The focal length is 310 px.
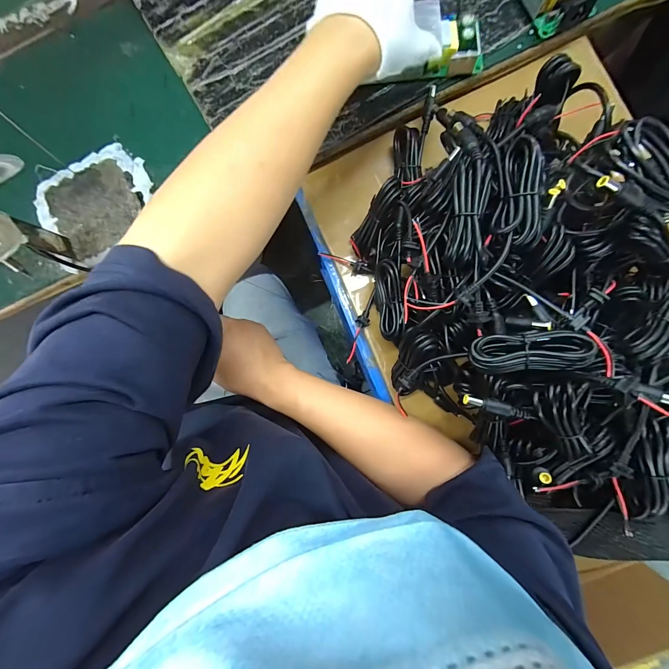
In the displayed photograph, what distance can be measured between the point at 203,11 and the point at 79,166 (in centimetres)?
23.9

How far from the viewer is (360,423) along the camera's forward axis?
0.314 meters

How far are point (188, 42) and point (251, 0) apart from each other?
0.297ft

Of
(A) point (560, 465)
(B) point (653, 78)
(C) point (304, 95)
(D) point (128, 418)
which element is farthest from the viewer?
(B) point (653, 78)

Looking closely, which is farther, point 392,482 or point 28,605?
point 392,482

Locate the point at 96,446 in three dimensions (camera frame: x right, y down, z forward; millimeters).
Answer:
(-114, 54, 151)

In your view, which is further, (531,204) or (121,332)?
(531,204)

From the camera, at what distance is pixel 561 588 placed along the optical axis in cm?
22.7

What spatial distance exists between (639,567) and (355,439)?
32.14 inches

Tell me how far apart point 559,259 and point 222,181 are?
276 millimetres

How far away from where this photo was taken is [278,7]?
0.375 metres

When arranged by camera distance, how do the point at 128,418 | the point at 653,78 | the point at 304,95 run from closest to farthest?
the point at 128,418
the point at 304,95
the point at 653,78

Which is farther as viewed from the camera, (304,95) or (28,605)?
(304,95)

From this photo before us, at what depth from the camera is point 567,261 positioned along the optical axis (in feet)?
0.882

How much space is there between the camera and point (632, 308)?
11.12 inches

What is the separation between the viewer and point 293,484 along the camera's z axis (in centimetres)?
22.5

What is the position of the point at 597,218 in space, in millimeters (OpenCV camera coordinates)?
(247, -110, 297)

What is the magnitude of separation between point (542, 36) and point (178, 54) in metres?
0.422

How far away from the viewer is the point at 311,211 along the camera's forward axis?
38.5 cm

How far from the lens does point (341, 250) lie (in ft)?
1.240

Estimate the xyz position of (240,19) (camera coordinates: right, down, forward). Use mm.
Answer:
(-113, -379, 378)

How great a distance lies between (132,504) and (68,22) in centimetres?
58.2

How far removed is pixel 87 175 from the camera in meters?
0.379
